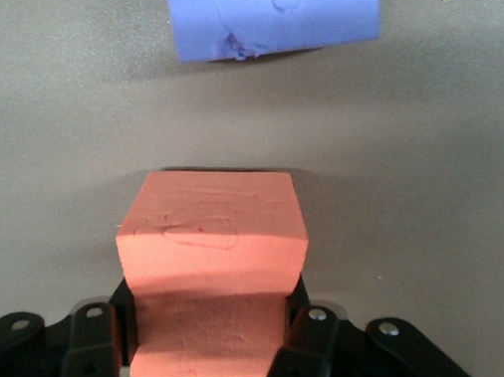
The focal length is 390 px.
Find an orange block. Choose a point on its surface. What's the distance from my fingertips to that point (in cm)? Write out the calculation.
Where the fingertips would meet: at (215, 294), depth ≈ 16.4 cm
Orange block: at (213, 243), depth ≈ 12.2 cm
Forward = object depth − fingertip depth = 12.2 − 16.4 = -4.2 cm
Right of the fingertips ≈ 0.2 cm
Down from the fingertips ≈ -3.2 cm
Straight-line distance = √(forward² + right² + down²) = √((-4.2)² + 0.2² + (-3.2)²) = 5.3 cm
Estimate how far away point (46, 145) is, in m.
0.183
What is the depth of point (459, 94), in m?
0.176
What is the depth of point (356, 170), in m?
0.185
